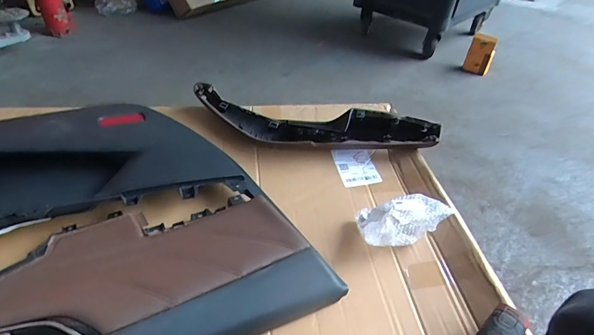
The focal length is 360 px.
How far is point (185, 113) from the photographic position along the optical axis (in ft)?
3.17

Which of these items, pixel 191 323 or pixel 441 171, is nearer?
pixel 191 323

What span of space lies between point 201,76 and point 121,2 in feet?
2.51

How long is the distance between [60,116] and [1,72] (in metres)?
0.84

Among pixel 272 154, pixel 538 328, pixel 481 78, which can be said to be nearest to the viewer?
pixel 538 328

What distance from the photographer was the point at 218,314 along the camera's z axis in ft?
1.96

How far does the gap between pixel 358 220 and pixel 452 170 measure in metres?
0.40

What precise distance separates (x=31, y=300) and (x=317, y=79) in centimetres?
111.2

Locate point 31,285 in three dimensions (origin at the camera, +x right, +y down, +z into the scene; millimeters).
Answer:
(-437, 194, 598)

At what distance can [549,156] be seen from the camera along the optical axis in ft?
3.67

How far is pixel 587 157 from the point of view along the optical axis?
111.9cm

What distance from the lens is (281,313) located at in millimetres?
628

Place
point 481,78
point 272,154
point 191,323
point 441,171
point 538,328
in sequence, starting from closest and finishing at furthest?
point 191,323, point 538,328, point 272,154, point 441,171, point 481,78

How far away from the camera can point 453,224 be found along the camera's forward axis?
767mm

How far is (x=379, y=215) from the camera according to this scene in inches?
29.51

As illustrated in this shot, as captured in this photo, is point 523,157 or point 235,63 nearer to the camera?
point 523,157

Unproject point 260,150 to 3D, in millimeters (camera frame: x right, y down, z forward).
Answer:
(-93, -44, 935)

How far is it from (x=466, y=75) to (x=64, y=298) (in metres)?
1.49

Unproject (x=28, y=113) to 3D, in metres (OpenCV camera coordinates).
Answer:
(-0.637, -0.127, 0.862)

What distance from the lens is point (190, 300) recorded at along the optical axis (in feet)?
1.96

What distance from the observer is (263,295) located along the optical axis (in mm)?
622

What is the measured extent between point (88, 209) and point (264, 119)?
1.564 ft

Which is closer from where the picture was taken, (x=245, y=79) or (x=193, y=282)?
(x=193, y=282)
